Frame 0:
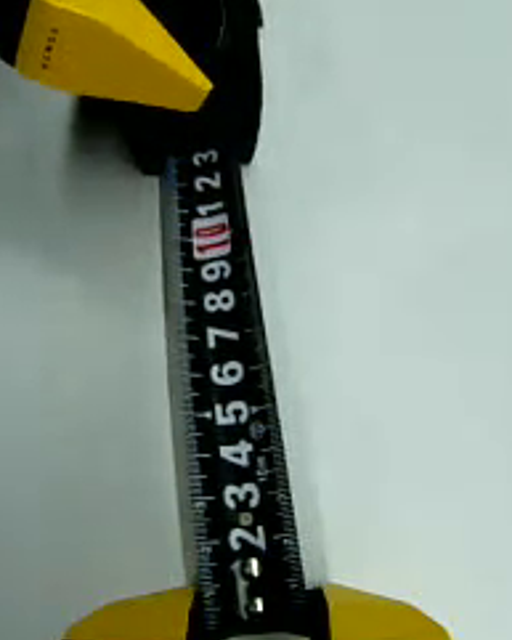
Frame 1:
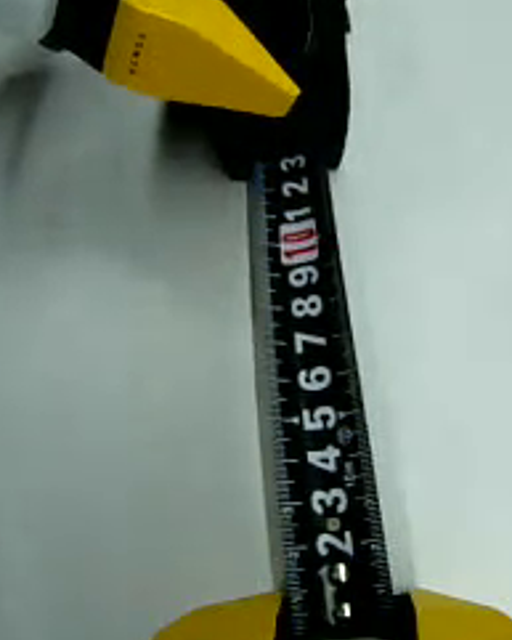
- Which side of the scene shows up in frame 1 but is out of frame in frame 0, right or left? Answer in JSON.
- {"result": "left"}
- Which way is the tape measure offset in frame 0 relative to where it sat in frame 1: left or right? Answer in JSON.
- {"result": "left"}
